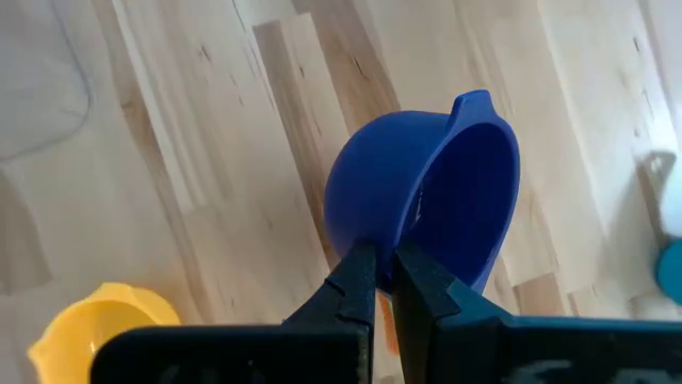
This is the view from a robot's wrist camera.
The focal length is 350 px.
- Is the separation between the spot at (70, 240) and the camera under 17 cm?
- no
